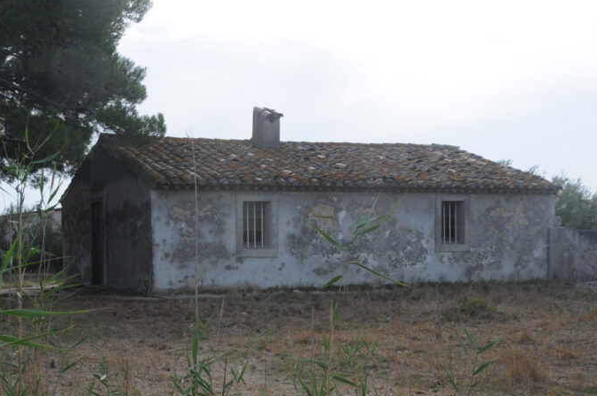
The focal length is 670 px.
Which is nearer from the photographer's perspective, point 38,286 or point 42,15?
point 38,286

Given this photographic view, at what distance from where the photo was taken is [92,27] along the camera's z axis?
12369mm

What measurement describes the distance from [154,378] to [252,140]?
12.1m

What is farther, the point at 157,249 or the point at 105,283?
the point at 105,283

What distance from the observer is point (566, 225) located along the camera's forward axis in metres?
22.8

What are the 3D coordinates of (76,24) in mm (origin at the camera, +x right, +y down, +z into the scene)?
(-4078, -3190, 12163)

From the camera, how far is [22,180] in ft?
9.03

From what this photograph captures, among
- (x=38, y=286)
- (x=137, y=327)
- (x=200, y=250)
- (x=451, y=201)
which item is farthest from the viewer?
(x=451, y=201)

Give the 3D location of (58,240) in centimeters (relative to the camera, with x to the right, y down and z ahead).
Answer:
(-749, 133, 2034)

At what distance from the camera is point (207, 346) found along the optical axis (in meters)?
7.20

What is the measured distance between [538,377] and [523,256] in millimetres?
11264

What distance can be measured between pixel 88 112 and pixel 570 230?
38.5 ft

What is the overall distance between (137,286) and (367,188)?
542cm

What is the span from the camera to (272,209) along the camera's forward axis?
1411 cm

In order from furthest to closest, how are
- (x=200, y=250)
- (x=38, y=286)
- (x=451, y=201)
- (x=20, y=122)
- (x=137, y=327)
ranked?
(x=451, y=201) > (x=200, y=250) > (x=20, y=122) > (x=137, y=327) > (x=38, y=286)

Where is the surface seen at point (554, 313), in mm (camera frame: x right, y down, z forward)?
(4004, 1826, 10799)

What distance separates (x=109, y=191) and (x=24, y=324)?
12.4 m

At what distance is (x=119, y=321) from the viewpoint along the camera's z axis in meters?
9.99

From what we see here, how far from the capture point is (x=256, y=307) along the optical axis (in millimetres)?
11521

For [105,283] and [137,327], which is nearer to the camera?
[137,327]

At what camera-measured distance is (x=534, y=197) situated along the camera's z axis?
1709 centimetres

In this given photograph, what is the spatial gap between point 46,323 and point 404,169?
13259 mm

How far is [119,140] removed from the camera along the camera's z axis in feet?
45.6
